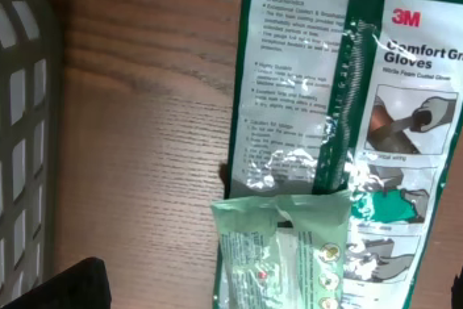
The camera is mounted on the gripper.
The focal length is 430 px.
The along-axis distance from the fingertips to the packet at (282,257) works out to 125 millimetres.
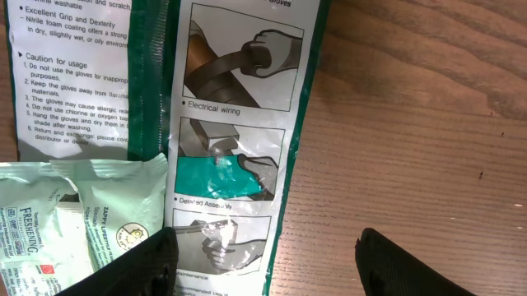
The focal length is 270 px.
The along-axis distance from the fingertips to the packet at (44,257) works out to 11 millimetres.
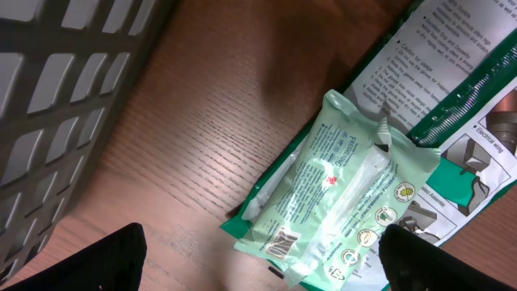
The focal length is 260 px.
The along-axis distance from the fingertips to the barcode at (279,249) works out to 60 millimetres.
